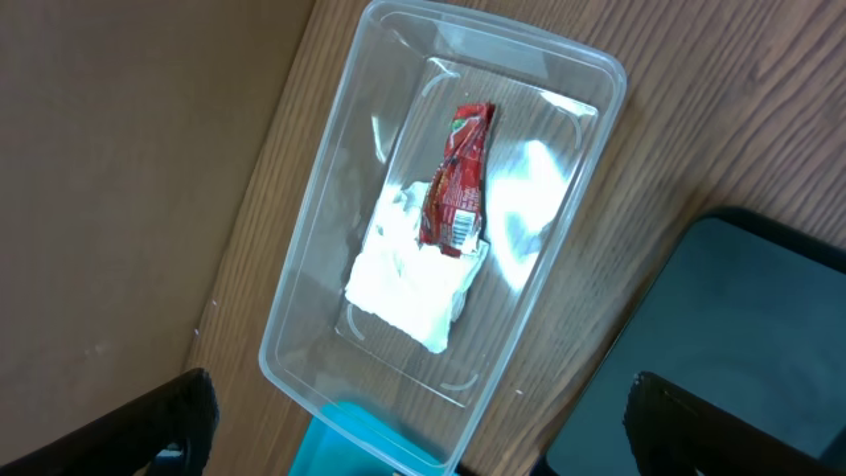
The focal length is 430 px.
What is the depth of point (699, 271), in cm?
32.0
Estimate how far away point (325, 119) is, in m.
0.43
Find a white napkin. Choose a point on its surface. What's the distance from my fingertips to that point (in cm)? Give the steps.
Where the fingertips would meet: at (418, 393), depth ≈ 9.5 cm
White napkin: at (410, 283), depth ≈ 40.3 cm
Ahead = object depth − fingertip depth = 40.3 − 9.5 = 30.8 cm
Right of the fingertips ≈ -0.8 cm
Down from the fingertips ≈ 0.9 cm
Distance = √(ahead² + right² + down²) = √(30.8² + (-0.8)² + 0.9²) = 30.8 cm
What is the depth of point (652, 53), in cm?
32.1
